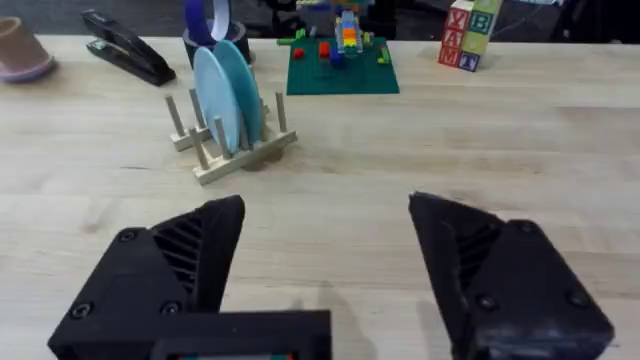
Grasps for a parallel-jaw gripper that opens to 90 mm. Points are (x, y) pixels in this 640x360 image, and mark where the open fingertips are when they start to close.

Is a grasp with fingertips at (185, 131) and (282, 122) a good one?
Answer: No

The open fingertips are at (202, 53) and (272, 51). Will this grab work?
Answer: No

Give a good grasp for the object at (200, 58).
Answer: [[191, 79], [268, 78]]

